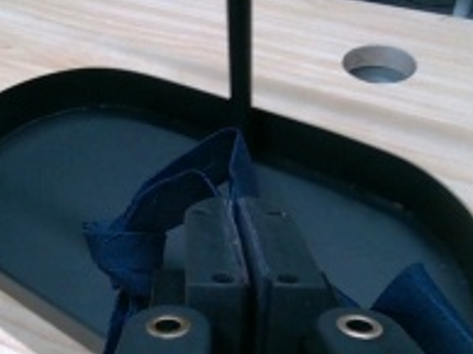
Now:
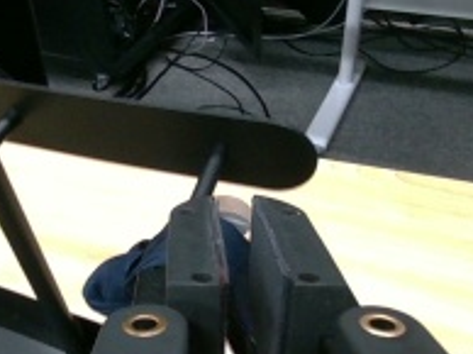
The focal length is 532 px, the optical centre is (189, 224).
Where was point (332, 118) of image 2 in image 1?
hidden
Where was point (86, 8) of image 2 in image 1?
out of view
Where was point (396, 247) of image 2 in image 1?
out of view
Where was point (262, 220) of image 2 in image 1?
on the gripper
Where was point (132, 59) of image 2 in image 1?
out of view
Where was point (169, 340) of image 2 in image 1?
on the gripper
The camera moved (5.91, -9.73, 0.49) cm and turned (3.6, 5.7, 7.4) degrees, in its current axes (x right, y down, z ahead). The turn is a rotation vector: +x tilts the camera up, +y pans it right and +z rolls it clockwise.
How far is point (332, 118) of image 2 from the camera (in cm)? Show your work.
Same point in image 1: hidden, so can't triangulate
Estimated depth ≈ 140.6 cm
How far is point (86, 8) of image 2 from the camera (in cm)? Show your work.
Same point in image 1: out of view, so can't triangulate
Estimated depth ≈ 151.0 cm
